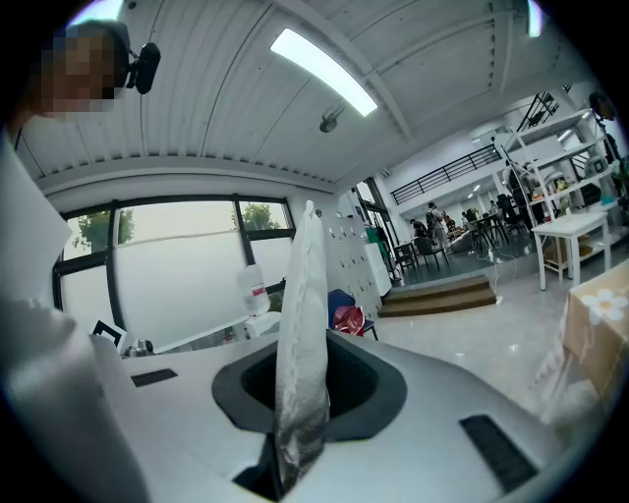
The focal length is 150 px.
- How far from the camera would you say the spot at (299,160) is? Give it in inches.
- It's 84.9 inches away.
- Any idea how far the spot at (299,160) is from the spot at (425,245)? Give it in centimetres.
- roughly 290.5 centimetres
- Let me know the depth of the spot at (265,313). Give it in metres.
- I'd say 1.342 metres.
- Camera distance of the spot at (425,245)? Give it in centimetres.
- Estimated at 264.5 centimetres.
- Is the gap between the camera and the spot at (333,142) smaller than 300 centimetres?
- yes
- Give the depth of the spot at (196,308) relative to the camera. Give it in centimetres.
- Roughly 138.1 centimetres.
